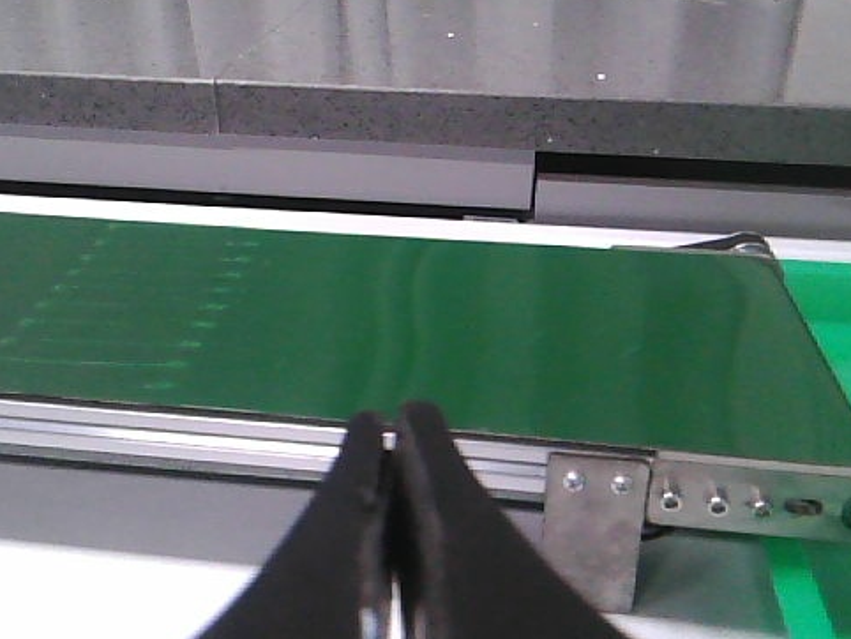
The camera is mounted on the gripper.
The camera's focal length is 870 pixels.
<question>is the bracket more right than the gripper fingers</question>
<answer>Yep.</answer>
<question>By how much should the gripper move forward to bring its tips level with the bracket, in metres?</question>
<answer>0.152</answer>
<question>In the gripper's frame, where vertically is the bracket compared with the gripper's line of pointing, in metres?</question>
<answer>down by 0.115</answer>
